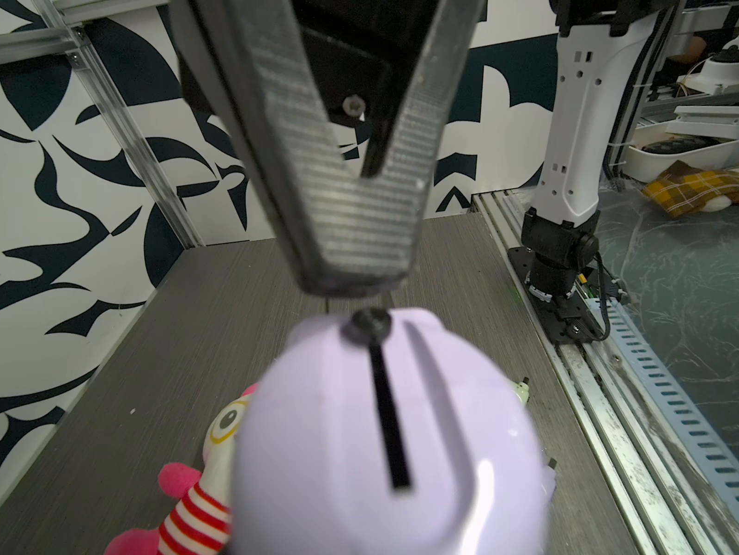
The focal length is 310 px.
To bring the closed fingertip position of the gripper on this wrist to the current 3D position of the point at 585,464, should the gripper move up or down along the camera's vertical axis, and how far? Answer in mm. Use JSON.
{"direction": "down", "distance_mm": 139}

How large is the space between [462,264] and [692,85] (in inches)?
42.63

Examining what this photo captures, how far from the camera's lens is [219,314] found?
0.588m

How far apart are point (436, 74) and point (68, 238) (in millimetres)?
710

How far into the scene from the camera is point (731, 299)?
1.457 feet

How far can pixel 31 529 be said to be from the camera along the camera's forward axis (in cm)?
37.0

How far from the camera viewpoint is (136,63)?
587mm

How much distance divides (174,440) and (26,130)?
0.508 m

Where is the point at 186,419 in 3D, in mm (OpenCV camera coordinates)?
(-256, 184, 440)

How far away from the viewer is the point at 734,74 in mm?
905

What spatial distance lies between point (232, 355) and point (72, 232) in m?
0.351

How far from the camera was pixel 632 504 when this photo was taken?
12.26 inches

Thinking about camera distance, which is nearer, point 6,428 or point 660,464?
point 660,464

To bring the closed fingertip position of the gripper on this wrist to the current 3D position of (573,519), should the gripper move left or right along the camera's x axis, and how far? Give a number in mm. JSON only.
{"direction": "right", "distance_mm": 196}

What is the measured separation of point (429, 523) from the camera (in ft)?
0.133

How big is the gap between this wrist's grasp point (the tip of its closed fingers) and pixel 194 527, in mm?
296

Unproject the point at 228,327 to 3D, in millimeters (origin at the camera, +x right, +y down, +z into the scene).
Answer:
(-252, 82, 557)

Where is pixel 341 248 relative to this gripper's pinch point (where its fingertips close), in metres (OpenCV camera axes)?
(-0.005, -0.051, -0.054)

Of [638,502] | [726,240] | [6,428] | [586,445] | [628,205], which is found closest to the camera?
[638,502]

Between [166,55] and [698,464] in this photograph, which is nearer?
[698,464]

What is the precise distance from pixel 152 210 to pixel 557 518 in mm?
876

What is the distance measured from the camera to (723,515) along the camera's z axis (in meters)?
0.291

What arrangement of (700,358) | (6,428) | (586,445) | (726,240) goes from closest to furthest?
(586,445), (700,358), (6,428), (726,240)

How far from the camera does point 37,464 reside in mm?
429

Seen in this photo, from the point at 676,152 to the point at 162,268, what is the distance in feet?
3.811

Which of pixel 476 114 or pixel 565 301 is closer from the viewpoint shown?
pixel 565 301

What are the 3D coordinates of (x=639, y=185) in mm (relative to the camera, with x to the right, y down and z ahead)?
(595, -190, 672)
